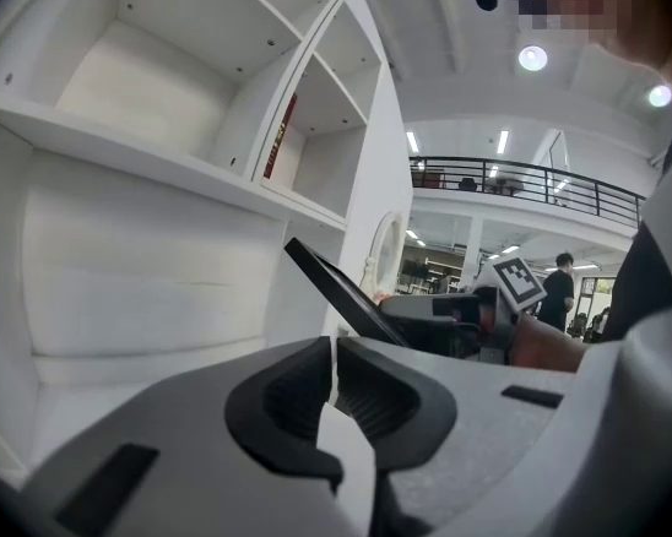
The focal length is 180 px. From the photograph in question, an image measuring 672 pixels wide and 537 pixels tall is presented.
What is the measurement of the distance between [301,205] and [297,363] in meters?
0.312

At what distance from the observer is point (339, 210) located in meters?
0.479

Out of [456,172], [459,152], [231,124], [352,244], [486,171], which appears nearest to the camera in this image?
[231,124]

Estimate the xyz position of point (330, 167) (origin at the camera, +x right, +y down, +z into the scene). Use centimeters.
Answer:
(-1.7, -30.2, 50.3)

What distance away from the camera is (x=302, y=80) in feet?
0.993

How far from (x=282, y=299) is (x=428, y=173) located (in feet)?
14.668

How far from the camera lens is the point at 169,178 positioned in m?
0.246

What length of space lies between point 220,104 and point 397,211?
1.382m

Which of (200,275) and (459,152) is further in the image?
(459,152)

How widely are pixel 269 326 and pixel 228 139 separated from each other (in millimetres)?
588

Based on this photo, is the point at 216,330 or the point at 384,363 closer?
the point at 384,363

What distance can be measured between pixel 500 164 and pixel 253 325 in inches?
206.98

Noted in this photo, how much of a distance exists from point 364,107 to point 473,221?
3.634 m

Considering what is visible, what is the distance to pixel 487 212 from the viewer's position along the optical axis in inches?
112.44

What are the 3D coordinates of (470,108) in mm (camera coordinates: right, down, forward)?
(3058, -3528, 2701)

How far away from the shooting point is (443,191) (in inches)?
128.00

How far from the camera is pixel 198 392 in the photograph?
5.1cm

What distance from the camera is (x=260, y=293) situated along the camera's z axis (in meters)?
0.613

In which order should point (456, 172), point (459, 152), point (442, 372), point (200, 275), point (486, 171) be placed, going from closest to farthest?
point (442, 372)
point (200, 275)
point (486, 171)
point (456, 172)
point (459, 152)

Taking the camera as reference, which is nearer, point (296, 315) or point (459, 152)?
point (296, 315)

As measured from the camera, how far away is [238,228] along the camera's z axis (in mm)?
490

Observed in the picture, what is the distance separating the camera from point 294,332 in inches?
22.50

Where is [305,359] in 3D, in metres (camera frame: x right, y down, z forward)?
(-0.014, 0.043, 0.083)
